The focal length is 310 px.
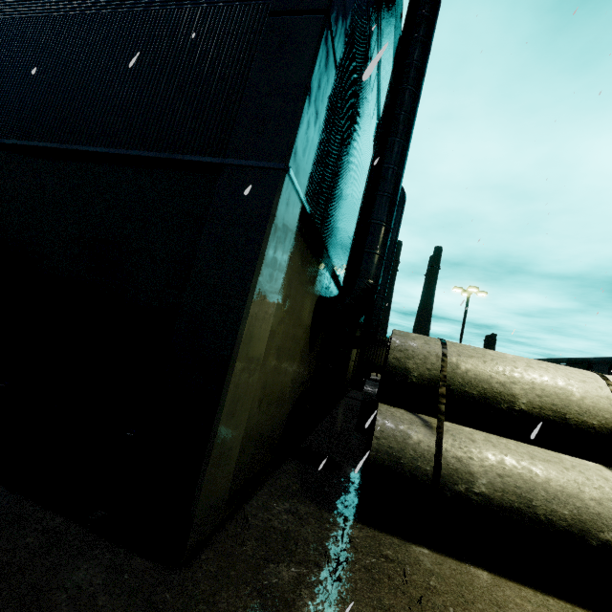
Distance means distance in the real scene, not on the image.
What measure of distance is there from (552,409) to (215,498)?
248 inches

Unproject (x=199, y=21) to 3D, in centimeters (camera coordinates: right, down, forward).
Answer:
(-184, -491, 528)

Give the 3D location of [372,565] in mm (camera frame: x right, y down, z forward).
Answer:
(954, 3728, 4395)

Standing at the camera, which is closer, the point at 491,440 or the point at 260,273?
the point at 260,273

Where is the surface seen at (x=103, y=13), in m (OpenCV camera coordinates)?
(-3.89, -5.61, 5.88)

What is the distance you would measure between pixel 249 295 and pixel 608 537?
6533 mm

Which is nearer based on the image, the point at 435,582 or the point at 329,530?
the point at 435,582

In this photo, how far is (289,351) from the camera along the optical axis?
6824mm

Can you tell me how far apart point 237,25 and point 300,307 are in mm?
5161

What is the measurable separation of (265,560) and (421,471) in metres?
2.95

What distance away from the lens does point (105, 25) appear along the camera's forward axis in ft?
19.1

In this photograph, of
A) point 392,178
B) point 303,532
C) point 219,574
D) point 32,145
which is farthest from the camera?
point 392,178

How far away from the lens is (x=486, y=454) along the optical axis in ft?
18.0

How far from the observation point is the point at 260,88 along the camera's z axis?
4.47 meters

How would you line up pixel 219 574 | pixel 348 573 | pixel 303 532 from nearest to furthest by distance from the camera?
pixel 219 574 → pixel 348 573 → pixel 303 532

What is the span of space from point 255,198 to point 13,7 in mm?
7862

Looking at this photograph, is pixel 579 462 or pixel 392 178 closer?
pixel 579 462

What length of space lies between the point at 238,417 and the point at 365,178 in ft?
35.7

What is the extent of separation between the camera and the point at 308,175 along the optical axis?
5.04 meters

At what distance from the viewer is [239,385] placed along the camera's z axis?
4.12m

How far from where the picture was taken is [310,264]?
7.03 m

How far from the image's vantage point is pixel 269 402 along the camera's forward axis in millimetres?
6184

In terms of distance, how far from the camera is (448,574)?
462cm
